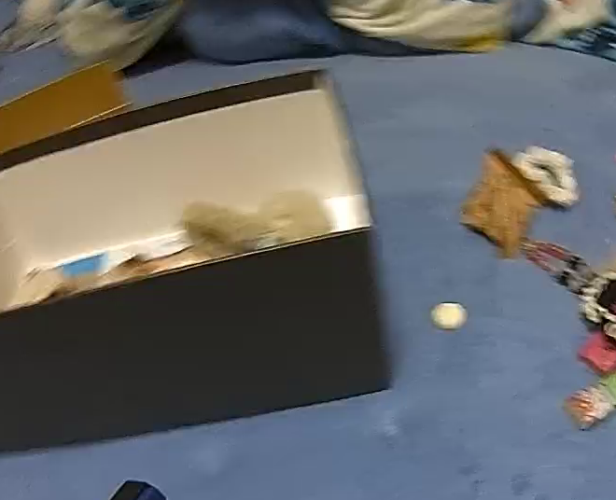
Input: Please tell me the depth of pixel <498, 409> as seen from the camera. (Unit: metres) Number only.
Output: 0.304
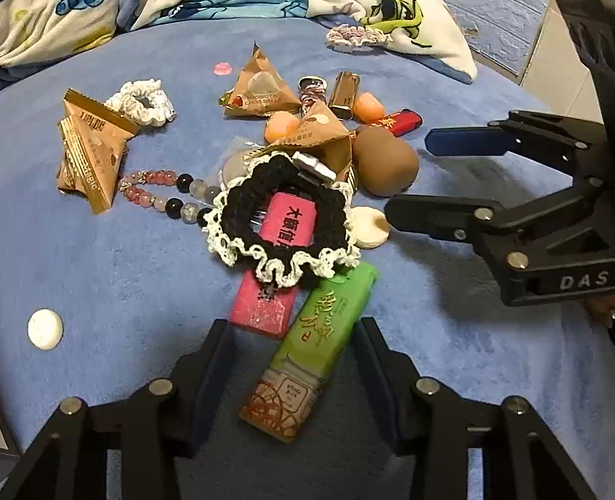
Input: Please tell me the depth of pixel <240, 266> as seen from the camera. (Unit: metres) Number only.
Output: 0.138
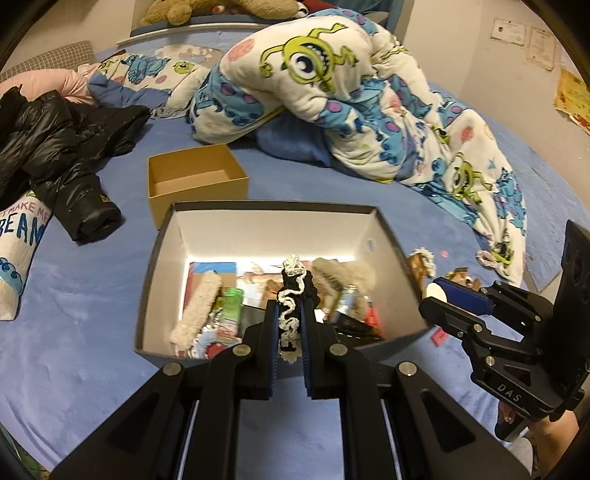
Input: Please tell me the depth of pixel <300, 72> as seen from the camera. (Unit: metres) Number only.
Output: 0.388
